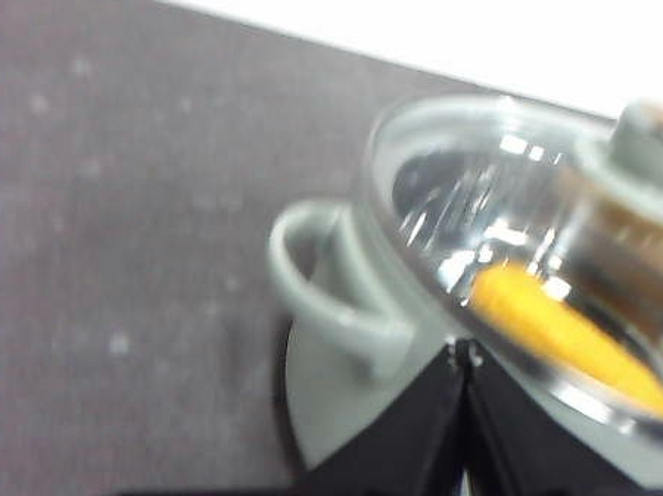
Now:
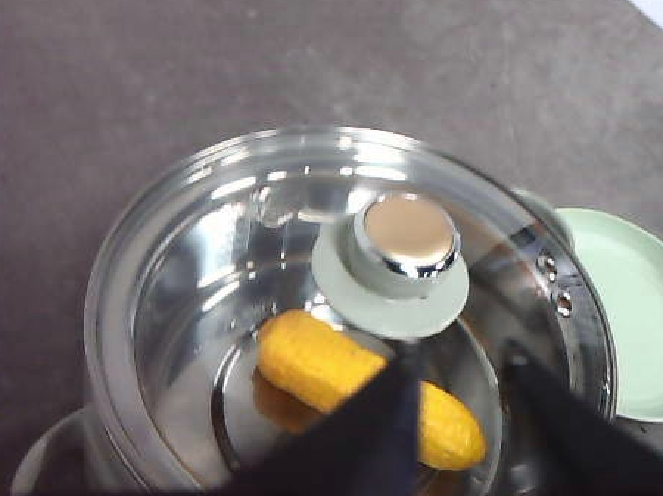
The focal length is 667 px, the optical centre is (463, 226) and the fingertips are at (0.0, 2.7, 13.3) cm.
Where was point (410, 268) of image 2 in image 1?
out of view
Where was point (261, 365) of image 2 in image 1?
[475, 292]
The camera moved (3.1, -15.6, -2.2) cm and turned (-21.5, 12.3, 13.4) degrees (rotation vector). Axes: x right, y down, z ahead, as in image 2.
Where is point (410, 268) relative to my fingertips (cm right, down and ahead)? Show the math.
In image 1: out of view, so can't triangulate
Depth by eye ~ 26.6 cm
Right of the camera = (x - centre x) * depth / focal length = (410 - 463) * 26.6 / 667 = -2.1 cm
Down from the camera = (y - centre y) * depth / focal length = (268 - 226) * 26.6 / 667 = 1.7 cm
Offset = (right, down, depth) - fingertips = (-2.1, 1.7, 26.6) - (0.0, 2.7, 13.3) = (-2.1, -1.0, 13.3) cm
Between the fingers? no
